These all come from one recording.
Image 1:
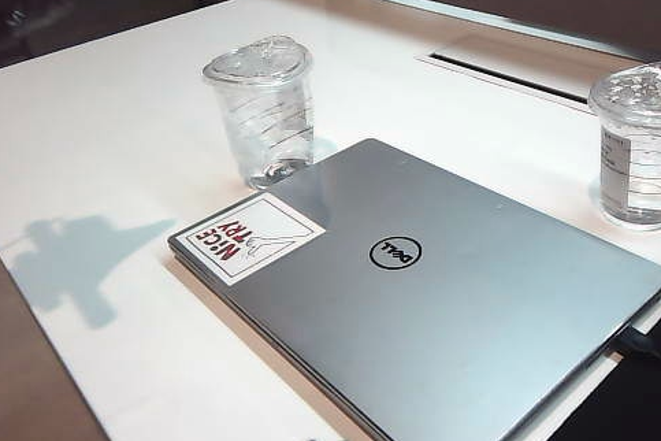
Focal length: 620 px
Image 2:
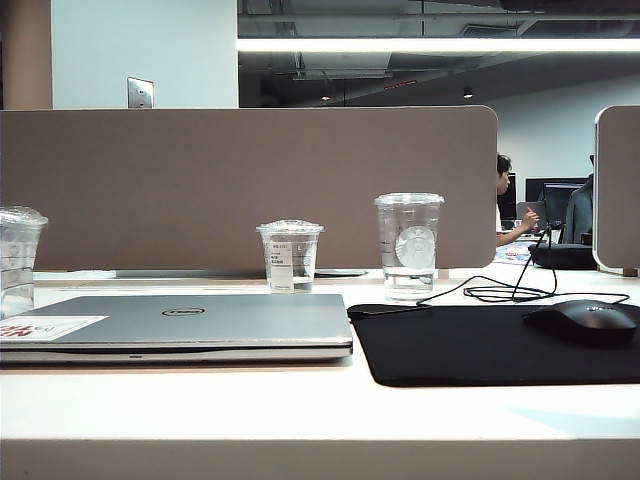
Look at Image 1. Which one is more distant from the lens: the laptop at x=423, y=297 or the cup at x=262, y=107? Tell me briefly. The cup is deeper.
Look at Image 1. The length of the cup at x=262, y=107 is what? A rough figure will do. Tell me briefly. I'd put the cup at x=262, y=107 at 5 inches.
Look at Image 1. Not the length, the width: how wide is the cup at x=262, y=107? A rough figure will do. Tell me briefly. Roughly 3 inches.
